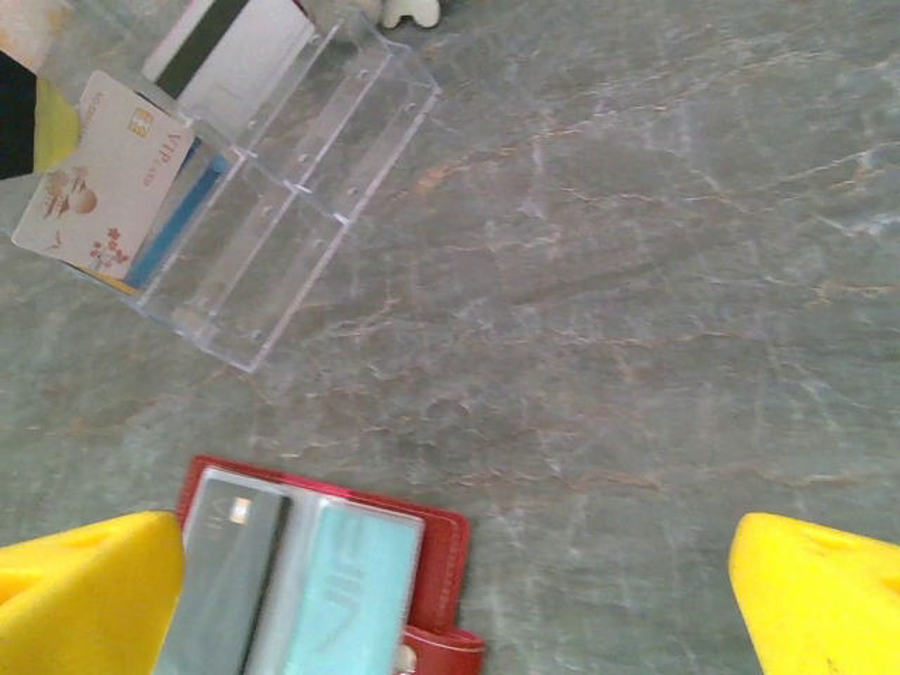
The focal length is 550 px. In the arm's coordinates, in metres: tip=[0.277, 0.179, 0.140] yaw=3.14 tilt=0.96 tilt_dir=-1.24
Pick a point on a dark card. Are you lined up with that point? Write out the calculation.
Dark card: at (225, 563)
Spot straight below the gripper: (603, 563)
Offset right in the image ≈ -0.164 m
Offset up in the image ≈ 0.002 m
Image right, in the arm's axes = (cos(yaw), sin(yaw)) = (cos(3.14), sin(3.14)) = (-1.000, 0.002)
Image up, in the arm's axes = (-sin(yaw), cos(yaw)) = (-0.002, -1.000)
Move = offset right × image right + offset up × image up = -0.164 × (-1.000, 0.002) + 0.002 × (-0.002, -1.000) = (0.164, -0.002) m
Target = tip + move = (0.277, 0.179) + (0.164, -0.002) = (0.441, 0.177) m
Length of the move = √(0.164² + (-0.002)²) = 0.164 m
Lined up (within 0.02 m)? 0.164 ≥ 0.02, so no
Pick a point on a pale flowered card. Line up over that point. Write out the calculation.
Pale flowered card: at (99, 176)
Spot straight below the gripper: (603, 563)
Offset right in the image ≈ -0.192 m
Offset up in the image ≈ 0.165 m
Image right, in the arm's axes = (cos(yaw), sin(yaw)) = (cos(3.14), sin(3.14)) = (-1.000, 0.002)
Image up, in the arm's axes = (-sin(yaw), cos(yaw)) = (-0.002, -1.000)
Move = offset right × image right + offset up × image up = -0.192 × (-1.000, 0.002) + 0.165 × (-0.002, -1.000) = (0.192, -0.165) m
Target = tip + move = (0.277, 0.179) + (0.192, -0.165) = (0.469, 0.014) m
Length of the move = √(0.192² + (-0.165)²) = 0.253 m
Lined up before the move (within 0.02 m)? 0.253 ≥ 0.02, so no
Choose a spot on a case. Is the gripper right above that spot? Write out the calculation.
Case: at (324, 155)
Spot straight below the gripper: (603, 563)
Offset right in the image ≈ -0.144 m
Offset up in the image ≈ 0.238 m
Image right, in the arm's axes = (cos(yaw), sin(yaw)) = (cos(3.14), sin(3.14)) = (-1.000, 0.002)
Image up, in the arm's axes = (-sin(yaw), cos(yaw)) = (-0.002, -1.000)
Move = offset right × image right + offset up × image up = -0.144 × (-1.000, 0.002) + 0.238 × (-0.002, -1.000) = (0.144, -0.238) m
Target = tip + move = (0.277, 0.179) + (0.144, -0.238) = (0.421, -0.059) m
Length of the move = √(0.144² + (-0.238)²) = 0.278 m
Lined up (within 0.02 m)? 0.278 ≥ 0.02, so no
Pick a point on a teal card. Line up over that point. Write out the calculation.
Teal card: at (345, 591)
Spot straight below the gripper: (603, 563)
Offset right in the image ≈ -0.102 m
Offset up in the image ≈ -0.010 m
Image right, in the arm's axes = (cos(yaw), sin(yaw)) = (cos(3.14), sin(3.14)) = (-1.000, 0.002)
Image up, in the arm's axes = (-sin(yaw), cos(yaw)) = (-0.002, -1.000)
Move = offset right × image right + offset up × image up = -0.102 × (-1.000, 0.002) + (-0.010) × (-0.002, -1.000) = (0.102, 0.010) m
Target = tip + move = (0.277, 0.179) + (0.102, 0.010) = (0.379, 0.189) m
Length of the move = √(0.102² + 0.010²) = 0.102 m
Lined up before the move (within 0.02 m)? 0.102 ≥ 0.02, so no
